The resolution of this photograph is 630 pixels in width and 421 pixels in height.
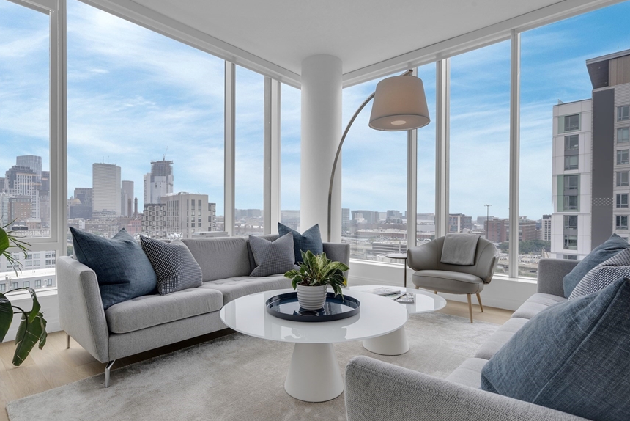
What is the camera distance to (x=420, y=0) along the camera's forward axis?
3713 millimetres

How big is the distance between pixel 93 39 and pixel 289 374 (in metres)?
3.58

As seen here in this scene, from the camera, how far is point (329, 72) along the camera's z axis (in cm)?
486

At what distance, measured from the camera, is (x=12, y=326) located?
2.76m

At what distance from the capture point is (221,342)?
109 inches

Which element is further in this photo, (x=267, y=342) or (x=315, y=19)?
(x=315, y=19)

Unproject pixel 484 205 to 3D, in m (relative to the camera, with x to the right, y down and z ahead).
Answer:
(1.99, -0.05, 4.35)

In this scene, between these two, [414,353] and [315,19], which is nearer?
[414,353]

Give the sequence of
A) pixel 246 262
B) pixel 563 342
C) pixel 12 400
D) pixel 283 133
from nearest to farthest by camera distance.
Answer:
pixel 563 342 < pixel 12 400 < pixel 246 262 < pixel 283 133

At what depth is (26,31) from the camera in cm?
308

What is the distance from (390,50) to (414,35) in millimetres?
442

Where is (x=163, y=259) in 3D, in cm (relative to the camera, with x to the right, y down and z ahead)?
(-115, 37, 272)

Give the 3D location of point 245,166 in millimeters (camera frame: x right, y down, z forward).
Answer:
(-936, -592, 4884)

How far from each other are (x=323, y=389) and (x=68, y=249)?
2.67 metres

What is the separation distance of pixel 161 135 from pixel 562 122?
4303mm

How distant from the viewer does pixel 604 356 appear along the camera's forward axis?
647 millimetres

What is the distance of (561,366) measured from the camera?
70 cm

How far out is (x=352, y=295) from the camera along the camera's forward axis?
2.43 meters

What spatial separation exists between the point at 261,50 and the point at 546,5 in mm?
3187

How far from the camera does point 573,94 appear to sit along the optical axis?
12.8ft

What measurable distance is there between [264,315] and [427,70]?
4133 millimetres

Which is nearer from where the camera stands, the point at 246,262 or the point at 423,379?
the point at 423,379

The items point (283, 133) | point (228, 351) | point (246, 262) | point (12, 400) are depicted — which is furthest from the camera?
point (283, 133)
